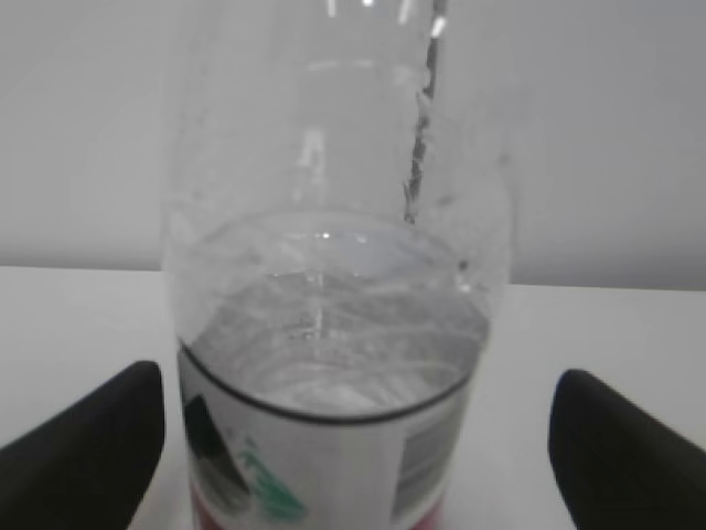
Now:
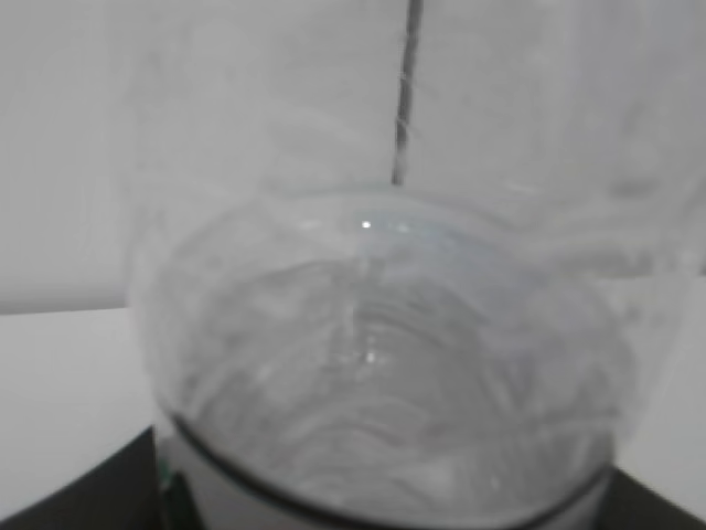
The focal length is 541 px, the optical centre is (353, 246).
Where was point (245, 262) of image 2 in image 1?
[292, 242]
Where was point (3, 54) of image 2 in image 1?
[111, 50]
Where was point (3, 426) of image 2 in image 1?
[93, 357]
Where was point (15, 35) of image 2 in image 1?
[122, 36]
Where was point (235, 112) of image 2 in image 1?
[297, 113]
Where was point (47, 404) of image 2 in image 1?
[128, 343]
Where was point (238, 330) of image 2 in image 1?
[283, 300]
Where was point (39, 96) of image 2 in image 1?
[136, 87]
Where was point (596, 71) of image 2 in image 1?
[620, 101]
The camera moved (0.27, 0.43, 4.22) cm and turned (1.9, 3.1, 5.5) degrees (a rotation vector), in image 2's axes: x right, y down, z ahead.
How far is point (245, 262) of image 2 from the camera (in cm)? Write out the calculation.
Same point in image 1: (292, 242)
Lens distortion: small
Corrected for the turn = (292, 242) rotated by (-1.9, -3.1, -5.5) degrees = (263, 267)
Parallax in x = 263 - 245 = 18 px
Pixels from centre = 263 - 353 = -90 px
Depth = (focal length · move right - pixels from centre · move ahead) / parallax = (541 · 0.27 - (-90) · 4.22) / 18 = (146.07 - (-379.8)) / 18 = 525.87 / 18 = 29.2 cm
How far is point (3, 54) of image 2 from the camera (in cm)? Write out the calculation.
Same point in image 1: (111, 50)
Lens distortion: small
Corrected for the turn = (111, 50) rotated by (-1.9, -3.1, -5.5) degrees = (61, 91)
Parallax in x = 61 - 3 = 58 px
Pixels from centre = 61 - 353 = -292 px
Depth = (focal length · move right - pixels from centre · move ahead) / parallax = (541 · 0.27 - (-292) · 4.22) / 58 = (146.07 - (-1232.24)) / 58 = 1378.31 / 58 = 23.8 cm
